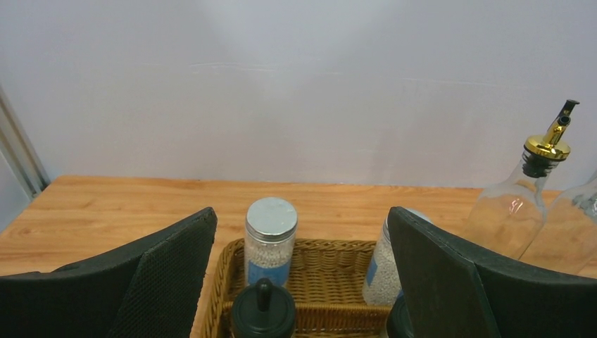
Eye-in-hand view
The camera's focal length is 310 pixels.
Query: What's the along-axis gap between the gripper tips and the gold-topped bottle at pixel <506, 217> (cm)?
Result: 8.9 centimetres
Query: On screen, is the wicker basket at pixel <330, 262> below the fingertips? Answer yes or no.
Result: Yes
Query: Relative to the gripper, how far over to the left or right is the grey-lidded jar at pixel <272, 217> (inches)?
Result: 1.4 inches left
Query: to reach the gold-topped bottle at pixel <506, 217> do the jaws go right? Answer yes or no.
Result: Yes
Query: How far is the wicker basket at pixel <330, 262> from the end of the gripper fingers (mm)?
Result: 327 millimetres
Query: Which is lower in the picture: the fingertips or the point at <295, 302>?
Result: The point at <295, 302>
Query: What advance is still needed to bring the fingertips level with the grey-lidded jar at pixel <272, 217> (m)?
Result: 0.093 metres
